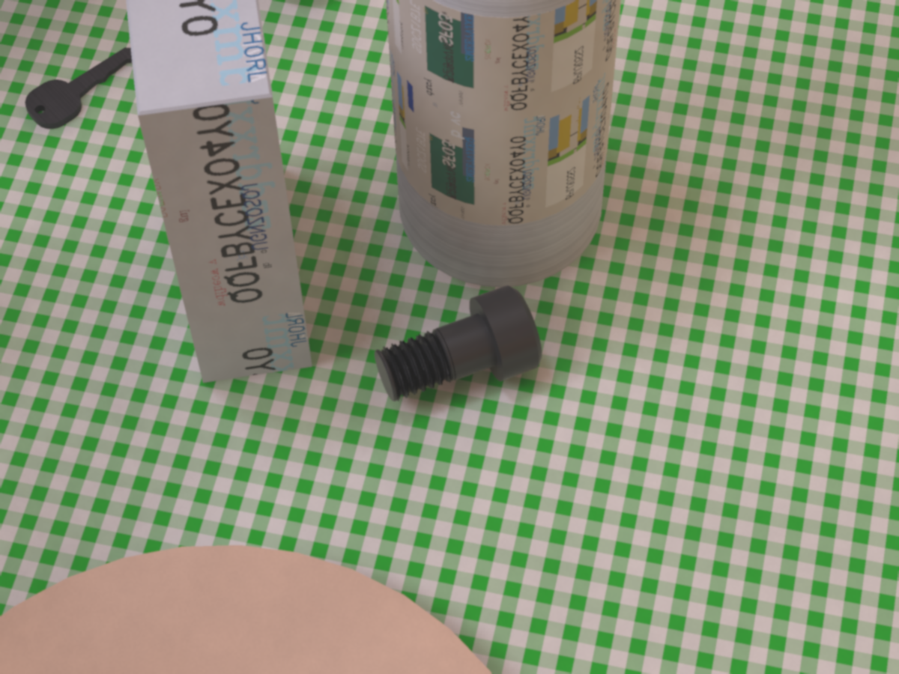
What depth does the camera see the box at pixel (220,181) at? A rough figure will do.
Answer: Roughly 597 mm
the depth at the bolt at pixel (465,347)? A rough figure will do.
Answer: Roughly 675 mm
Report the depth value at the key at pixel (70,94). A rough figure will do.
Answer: Roughly 760 mm
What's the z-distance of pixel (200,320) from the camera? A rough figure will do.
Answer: Roughly 662 mm
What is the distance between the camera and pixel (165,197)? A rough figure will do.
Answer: Roughly 599 mm
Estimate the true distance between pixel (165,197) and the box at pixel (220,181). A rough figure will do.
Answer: Roughly 18 mm
